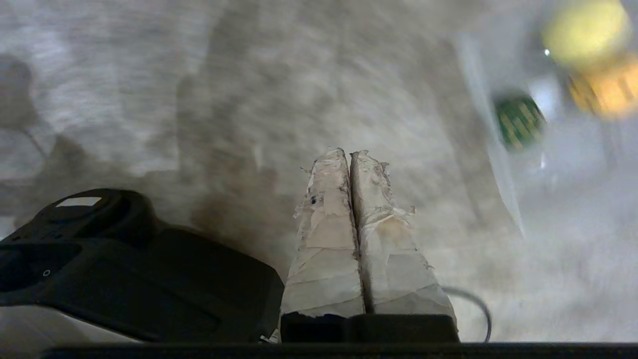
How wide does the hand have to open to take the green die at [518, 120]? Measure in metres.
Around 0.06 m, I'd say.

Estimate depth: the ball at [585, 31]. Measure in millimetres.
Estimated at 359 mm.

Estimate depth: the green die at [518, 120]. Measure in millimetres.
The depth is 409 mm.

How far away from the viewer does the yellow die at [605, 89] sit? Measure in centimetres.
39 cm.

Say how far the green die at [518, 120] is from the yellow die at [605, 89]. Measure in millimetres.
Best guess: 101 mm.

